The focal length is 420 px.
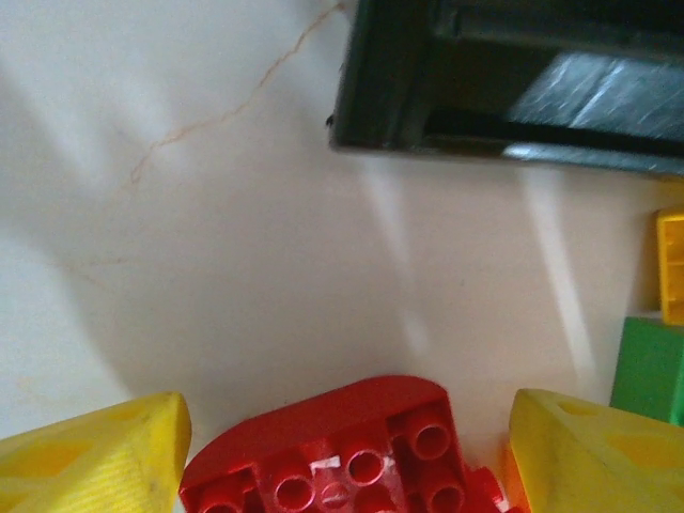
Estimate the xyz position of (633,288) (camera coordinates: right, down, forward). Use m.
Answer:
(0.088, 0.010, 0.126)

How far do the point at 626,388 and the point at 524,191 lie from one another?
68mm

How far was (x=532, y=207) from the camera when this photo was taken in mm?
116

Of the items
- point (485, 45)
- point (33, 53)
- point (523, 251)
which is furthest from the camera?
point (523, 251)

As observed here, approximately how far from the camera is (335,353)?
11.1 cm

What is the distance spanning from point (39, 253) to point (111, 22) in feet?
0.178

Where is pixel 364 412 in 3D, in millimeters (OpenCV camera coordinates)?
(5, 37, 99)

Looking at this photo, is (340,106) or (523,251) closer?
(340,106)

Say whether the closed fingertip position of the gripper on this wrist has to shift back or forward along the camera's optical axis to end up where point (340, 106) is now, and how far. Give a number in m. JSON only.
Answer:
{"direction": "back", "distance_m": 0.023}

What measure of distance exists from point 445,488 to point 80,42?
132 mm

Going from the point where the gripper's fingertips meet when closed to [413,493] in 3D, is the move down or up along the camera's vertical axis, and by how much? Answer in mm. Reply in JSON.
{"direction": "down", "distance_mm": 22}

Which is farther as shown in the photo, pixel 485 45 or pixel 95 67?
pixel 95 67

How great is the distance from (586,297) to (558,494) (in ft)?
0.217

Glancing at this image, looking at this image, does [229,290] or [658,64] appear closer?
[658,64]

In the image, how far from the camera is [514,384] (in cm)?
12.2

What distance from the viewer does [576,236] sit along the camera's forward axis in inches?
4.72

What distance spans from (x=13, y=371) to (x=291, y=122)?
0.288 feet

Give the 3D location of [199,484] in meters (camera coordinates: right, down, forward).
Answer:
(-0.031, 0.050, 0.091)

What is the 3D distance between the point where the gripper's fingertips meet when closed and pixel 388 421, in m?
0.012

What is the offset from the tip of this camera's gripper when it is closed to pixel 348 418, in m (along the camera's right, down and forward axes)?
(0.000, 0.003, 0.005)

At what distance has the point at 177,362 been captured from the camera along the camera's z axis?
104mm

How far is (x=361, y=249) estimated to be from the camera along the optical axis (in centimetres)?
10.9

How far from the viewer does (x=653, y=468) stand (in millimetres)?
63

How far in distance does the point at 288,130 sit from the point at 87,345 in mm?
71

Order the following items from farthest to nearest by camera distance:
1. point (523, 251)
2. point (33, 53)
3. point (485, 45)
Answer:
point (523, 251), point (33, 53), point (485, 45)

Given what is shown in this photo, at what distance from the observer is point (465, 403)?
0.120 m

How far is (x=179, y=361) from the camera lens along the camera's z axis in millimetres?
104
